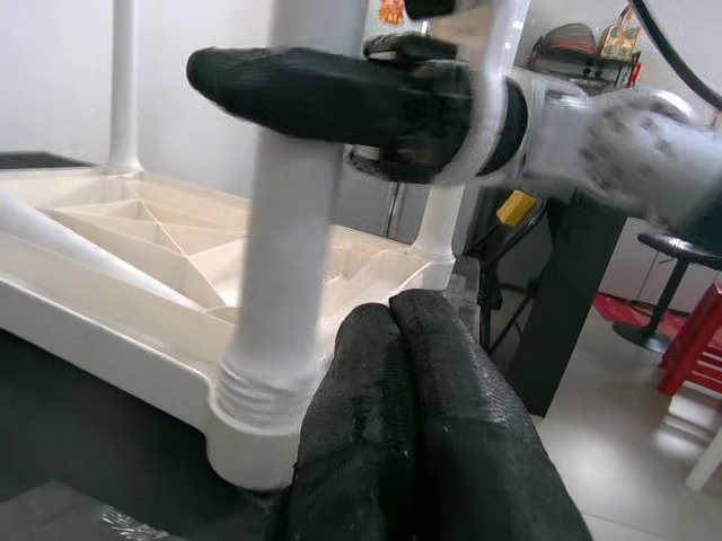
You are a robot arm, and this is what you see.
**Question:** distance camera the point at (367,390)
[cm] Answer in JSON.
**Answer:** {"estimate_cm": 6.5}

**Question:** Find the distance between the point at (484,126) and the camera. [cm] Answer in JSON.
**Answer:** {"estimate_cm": 20.6}

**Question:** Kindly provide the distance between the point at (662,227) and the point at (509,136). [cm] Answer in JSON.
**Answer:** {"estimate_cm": 10.1}

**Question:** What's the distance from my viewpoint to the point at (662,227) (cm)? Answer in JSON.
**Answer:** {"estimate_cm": 24.6}

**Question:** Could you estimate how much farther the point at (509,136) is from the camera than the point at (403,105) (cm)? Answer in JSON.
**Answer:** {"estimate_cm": 3.8}

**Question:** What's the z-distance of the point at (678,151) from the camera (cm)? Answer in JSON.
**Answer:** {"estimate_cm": 22.3}

